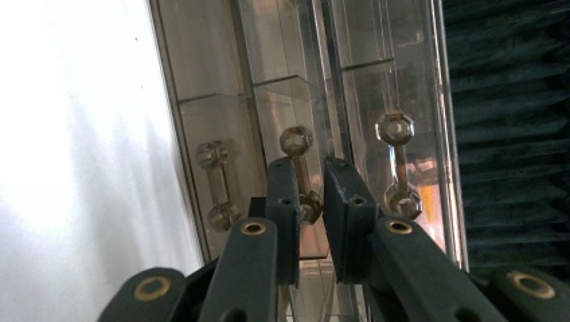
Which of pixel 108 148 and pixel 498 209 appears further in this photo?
pixel 498 209

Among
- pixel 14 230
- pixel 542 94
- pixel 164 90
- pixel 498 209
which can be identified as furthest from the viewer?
pixel 498 209

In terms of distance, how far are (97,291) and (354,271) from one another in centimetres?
7.2

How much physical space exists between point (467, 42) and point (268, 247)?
2.327 metres

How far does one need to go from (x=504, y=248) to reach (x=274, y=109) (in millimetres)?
2536

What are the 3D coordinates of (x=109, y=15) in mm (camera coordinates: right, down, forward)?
(-58, -49, 97)

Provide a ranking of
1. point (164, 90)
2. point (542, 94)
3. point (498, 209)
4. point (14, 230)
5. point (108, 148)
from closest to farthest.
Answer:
1. point (14, 230)
2. point (108, 148)
3. point (164, 90)
4. point (542, 94)
5. point (498, 209)

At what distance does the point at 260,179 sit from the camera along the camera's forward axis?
99 mm

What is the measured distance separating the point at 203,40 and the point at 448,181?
0.337 ft

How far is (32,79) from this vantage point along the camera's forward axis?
7.2 cm

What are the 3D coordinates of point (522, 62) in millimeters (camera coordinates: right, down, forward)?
(1483, -616, 1810)

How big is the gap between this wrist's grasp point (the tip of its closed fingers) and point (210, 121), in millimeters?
44

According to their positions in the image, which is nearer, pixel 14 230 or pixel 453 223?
pixel 14 230

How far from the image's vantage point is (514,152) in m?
1.910

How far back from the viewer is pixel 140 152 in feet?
0.340

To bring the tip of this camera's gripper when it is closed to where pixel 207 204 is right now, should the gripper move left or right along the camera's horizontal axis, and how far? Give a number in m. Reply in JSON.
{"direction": "left", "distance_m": 0.040}

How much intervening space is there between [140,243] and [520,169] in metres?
2.426

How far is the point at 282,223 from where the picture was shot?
71mm

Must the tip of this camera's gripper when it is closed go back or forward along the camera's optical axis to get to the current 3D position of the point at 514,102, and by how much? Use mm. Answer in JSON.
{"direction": "forward", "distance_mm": 1733}

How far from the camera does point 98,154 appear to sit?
0.287 ft

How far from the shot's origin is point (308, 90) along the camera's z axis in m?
0.106

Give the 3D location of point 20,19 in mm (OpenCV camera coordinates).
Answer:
(-64, -35, 71)

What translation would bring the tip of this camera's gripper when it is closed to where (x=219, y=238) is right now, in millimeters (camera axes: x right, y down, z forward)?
(-35, 25, 8)

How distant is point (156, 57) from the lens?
0.117 meters

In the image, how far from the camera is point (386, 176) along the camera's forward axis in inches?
3.84

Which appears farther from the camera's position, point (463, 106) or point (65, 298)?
point (463, 106)
